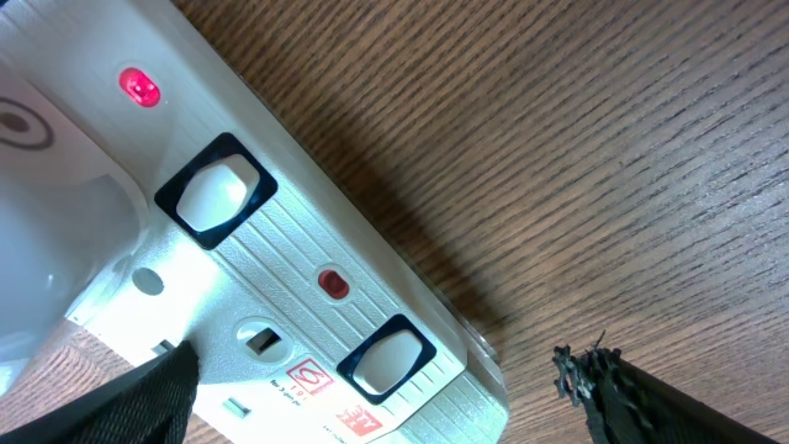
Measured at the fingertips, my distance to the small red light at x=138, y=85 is 3 inches.
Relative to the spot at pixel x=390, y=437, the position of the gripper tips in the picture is higher.
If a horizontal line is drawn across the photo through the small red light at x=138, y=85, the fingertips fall below it.
